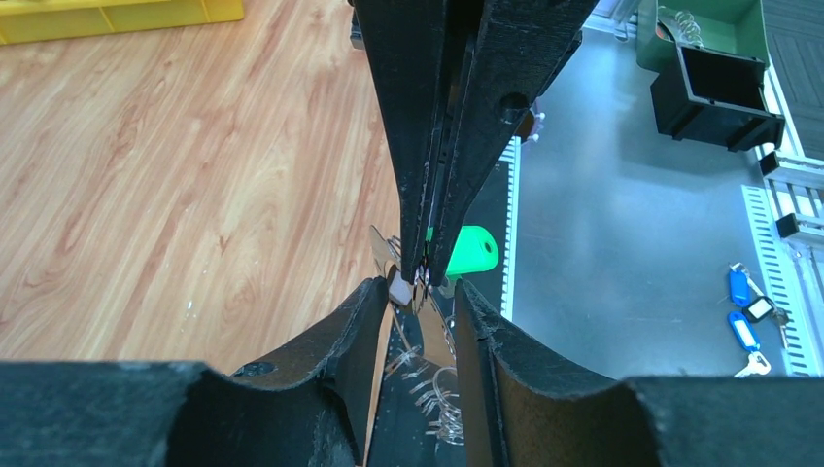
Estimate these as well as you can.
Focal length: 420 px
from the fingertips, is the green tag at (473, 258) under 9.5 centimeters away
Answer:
Yes
